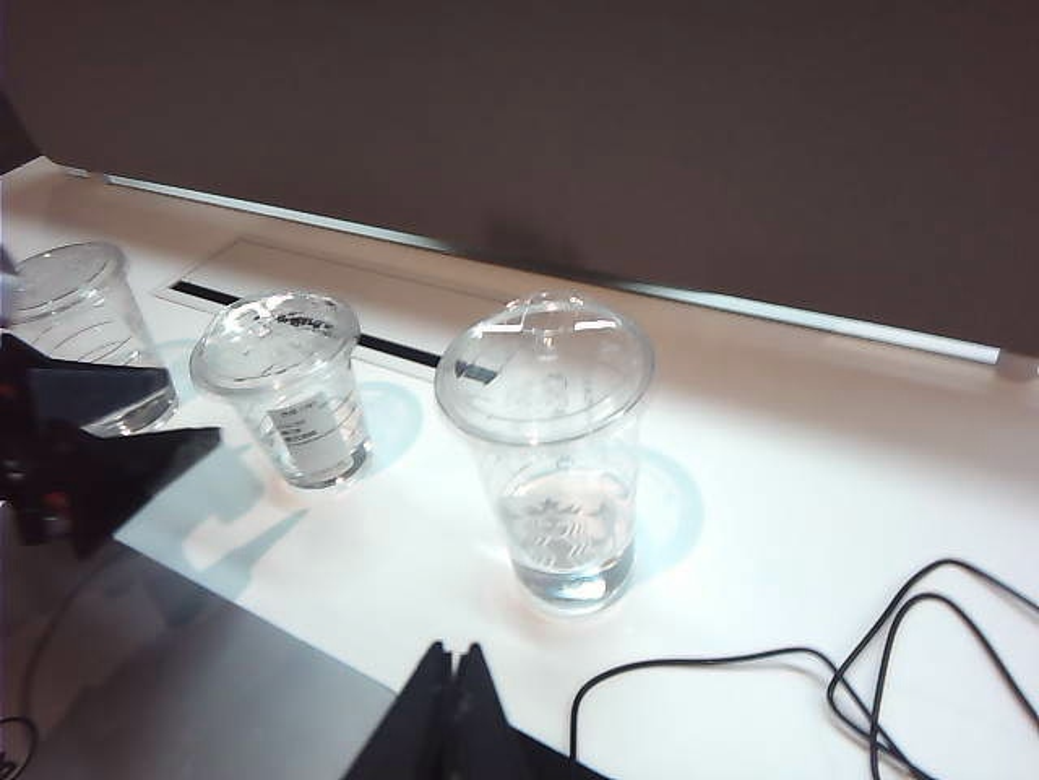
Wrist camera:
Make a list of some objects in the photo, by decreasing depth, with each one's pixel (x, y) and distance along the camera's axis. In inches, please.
1. clear plastic cup: [72, 303]; 18.6 in
2. clear plastic cup: [281, 359]; 16.5 in
3. black cable: [30, 671]; 15.0 in
4. clear plastic cup: [546, 390]; 12.0 in

